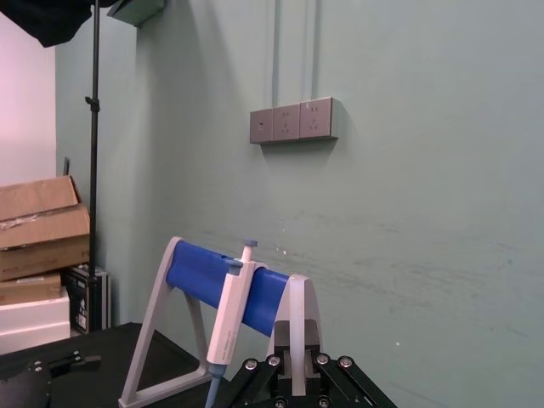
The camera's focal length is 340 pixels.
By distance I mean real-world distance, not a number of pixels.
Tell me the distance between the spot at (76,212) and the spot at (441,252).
1.657 m

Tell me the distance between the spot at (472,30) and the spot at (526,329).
0.515 m

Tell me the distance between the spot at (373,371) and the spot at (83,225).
1.519 m

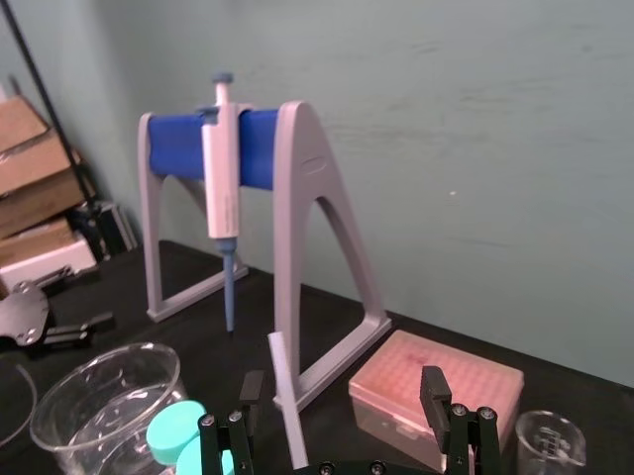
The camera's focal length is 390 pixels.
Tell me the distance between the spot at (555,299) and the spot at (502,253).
0.108 m

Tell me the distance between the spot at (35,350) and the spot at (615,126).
0.698 m

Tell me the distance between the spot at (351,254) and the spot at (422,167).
0.351 m

